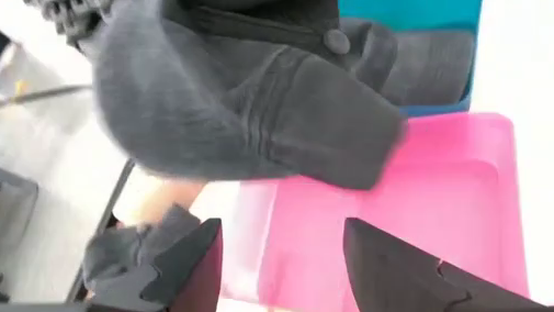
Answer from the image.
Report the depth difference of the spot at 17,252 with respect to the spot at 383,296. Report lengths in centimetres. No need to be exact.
231
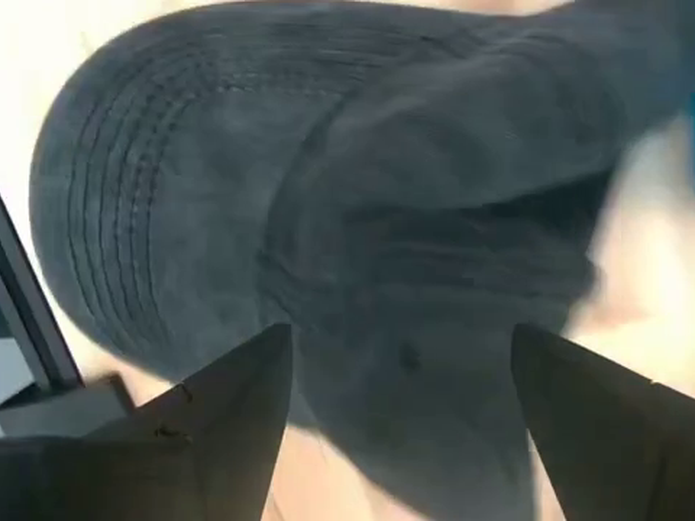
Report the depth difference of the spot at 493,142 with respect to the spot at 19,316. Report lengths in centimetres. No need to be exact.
-7
